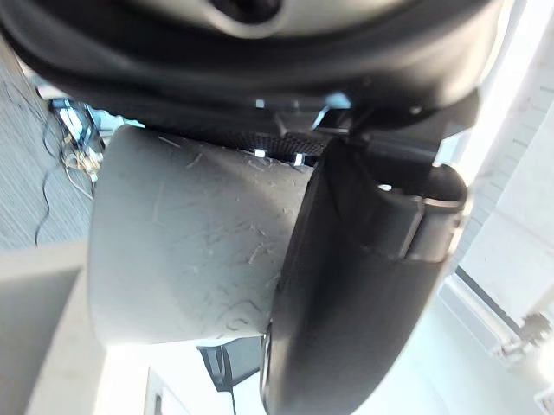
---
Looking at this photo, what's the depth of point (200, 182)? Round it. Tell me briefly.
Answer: Somewhere near 9 cm.
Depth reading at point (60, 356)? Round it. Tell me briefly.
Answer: Maybe 24 cm.
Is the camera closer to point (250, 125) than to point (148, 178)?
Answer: Yes
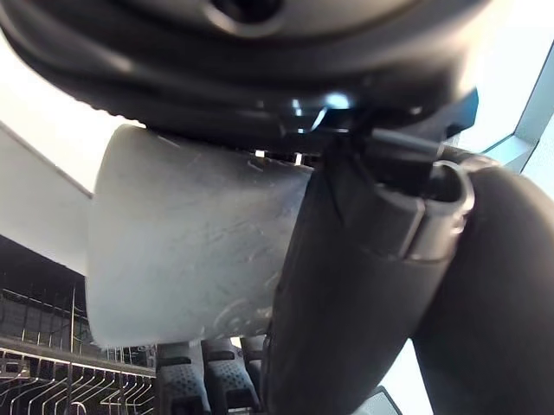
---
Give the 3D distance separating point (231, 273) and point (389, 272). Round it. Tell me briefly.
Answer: Around 5 cm.
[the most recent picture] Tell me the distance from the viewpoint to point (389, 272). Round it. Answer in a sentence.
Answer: The camera is 6 cm from point (389, 272).
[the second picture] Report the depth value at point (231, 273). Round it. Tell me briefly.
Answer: Looks like 8 cm.
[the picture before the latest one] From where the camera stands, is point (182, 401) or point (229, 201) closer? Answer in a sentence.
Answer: Point (229, 201) is closer.
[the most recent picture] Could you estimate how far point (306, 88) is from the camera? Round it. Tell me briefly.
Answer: About 5 cm.
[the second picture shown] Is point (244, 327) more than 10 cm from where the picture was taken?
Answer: No
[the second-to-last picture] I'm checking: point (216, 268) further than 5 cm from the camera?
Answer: Yes
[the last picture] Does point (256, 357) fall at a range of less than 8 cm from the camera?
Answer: No
